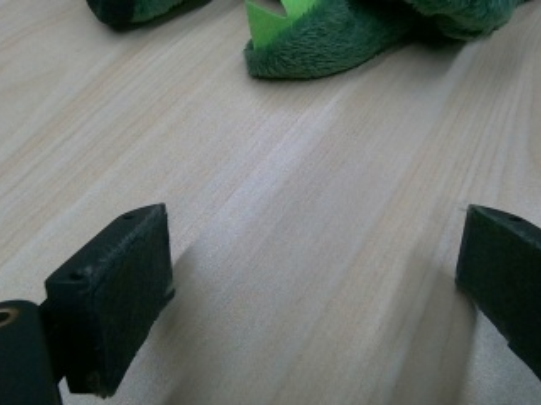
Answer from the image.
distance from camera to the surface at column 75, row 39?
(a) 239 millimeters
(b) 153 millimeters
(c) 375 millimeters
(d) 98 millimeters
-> b
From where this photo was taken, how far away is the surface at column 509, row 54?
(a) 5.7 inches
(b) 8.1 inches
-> a
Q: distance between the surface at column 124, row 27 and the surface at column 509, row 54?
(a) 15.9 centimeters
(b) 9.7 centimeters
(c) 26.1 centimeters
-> a
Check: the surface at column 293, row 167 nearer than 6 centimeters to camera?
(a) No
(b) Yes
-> a
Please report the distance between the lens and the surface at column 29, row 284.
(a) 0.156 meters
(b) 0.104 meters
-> b
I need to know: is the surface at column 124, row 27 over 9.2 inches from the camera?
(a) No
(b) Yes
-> a
